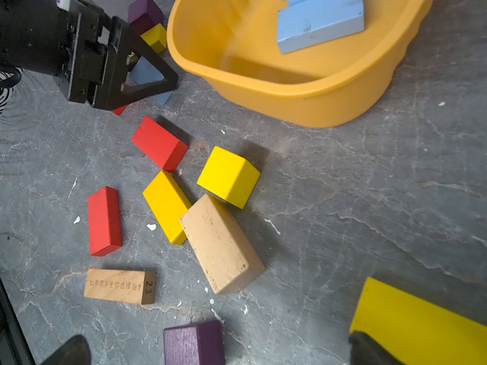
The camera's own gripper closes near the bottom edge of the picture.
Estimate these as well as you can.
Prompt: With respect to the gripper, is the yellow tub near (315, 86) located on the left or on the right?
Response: Right.

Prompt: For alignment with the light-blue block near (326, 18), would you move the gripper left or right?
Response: Right.

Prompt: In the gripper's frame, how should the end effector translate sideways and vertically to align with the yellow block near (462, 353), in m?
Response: 0.109 m to the right / 0.025 m down.

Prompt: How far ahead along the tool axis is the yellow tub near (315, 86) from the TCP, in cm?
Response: About 7.8 cm.

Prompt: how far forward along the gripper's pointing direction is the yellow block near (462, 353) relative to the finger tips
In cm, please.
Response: About 1.6 cm.

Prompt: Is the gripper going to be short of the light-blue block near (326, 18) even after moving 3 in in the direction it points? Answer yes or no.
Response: Yes.

